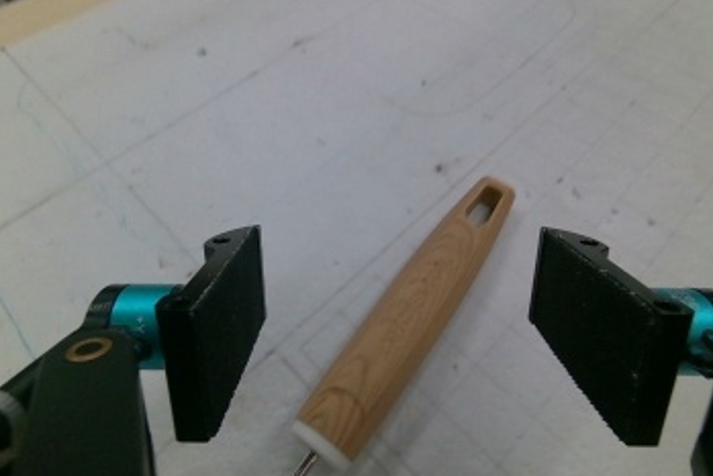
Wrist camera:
From this photo, how wide is the wooden handle?
Answer:
2.3 cm
If I'm looking through this camera, how far away is the wooden handle?
Answer:
14.3 cm
